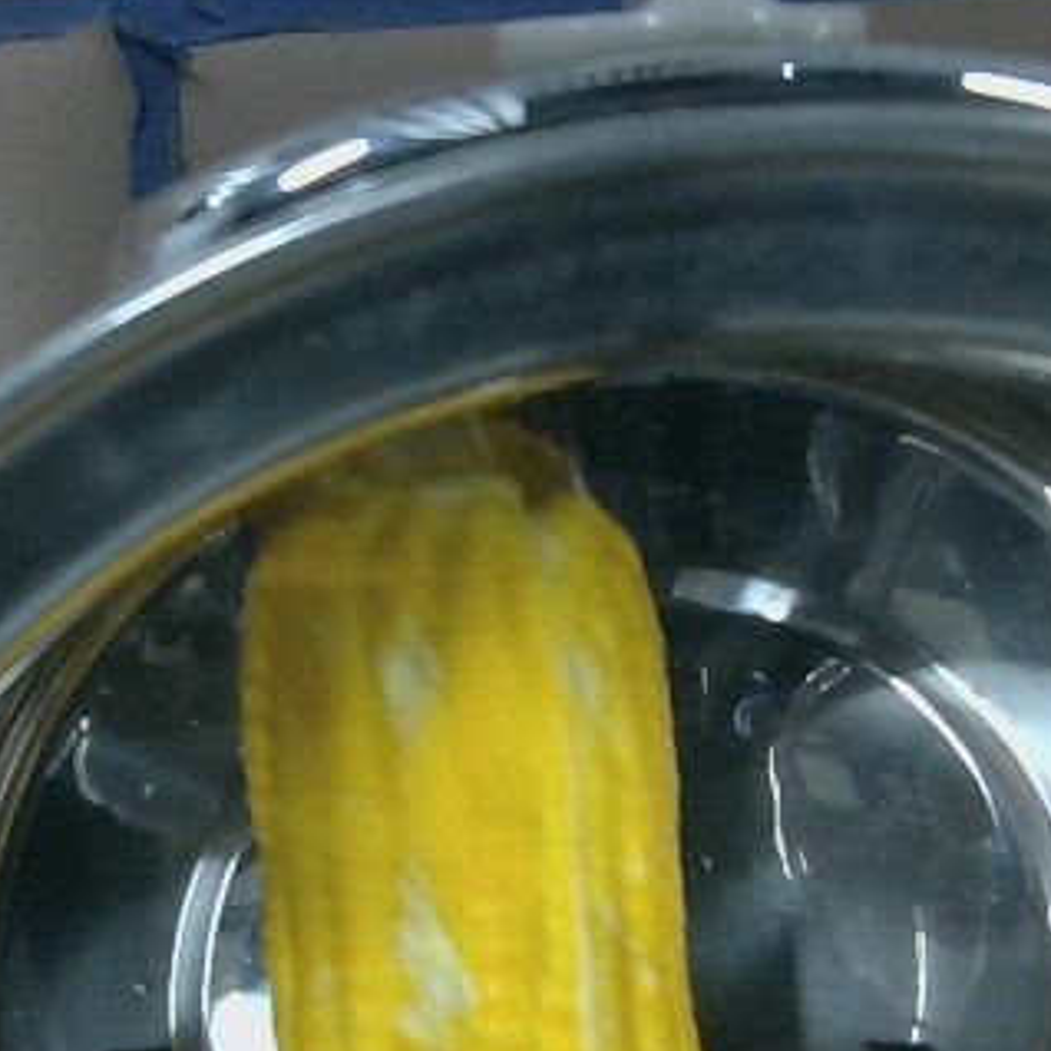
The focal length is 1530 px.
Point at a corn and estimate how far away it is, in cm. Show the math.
Location: (461, 761)
Edges: (267, 920), (678, 880)
Size in the image = sqrt((678 - 267)^2 + (920 - 880)^2) = 413 px
Actual size: about 4.6 cm
Depth = focal length * actual size / size in the image = 1530 * 4.6 / 413 = 17.0 cm
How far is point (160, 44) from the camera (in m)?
0.235
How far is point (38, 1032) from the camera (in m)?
0.213
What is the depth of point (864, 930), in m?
0.223
